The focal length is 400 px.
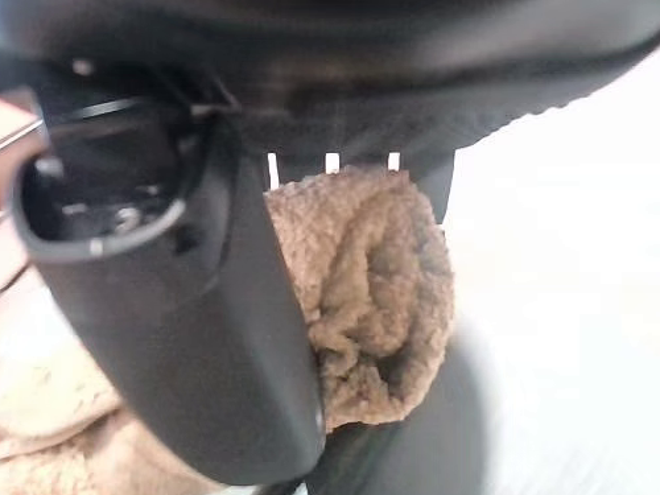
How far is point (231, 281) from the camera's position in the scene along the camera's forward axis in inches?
2.22

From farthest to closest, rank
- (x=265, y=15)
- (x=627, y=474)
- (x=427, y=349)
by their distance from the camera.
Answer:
(x=627, y=474) → (x=427, y=349) → (x=265, y=15)

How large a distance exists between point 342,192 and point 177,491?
0.248ft

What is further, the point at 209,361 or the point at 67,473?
the point at 67,473

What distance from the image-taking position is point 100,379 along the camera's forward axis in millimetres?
89

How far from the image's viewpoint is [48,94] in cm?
5.2

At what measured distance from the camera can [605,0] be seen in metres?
0.045

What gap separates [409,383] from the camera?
76 mm

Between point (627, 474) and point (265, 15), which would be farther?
point (627, 474)

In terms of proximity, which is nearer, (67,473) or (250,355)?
(250,355)

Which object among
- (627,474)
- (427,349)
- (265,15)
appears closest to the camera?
(265,15)

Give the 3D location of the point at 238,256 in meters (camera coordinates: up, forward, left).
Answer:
(-0.001, 0.057, 0.013)

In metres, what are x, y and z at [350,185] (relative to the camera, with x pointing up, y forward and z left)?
(0.012, 0.076, -0.004)

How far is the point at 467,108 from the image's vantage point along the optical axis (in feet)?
0.201

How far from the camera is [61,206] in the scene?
5.6 cm

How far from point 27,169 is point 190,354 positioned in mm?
35

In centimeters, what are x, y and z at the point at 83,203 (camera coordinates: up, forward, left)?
(0.6, 5.6, 3.5)

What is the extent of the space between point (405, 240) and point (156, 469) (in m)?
0.073

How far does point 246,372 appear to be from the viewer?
0.207 ft

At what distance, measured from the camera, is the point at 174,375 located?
6.1 centimetres

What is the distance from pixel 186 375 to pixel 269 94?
0.145ft

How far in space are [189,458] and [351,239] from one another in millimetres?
50
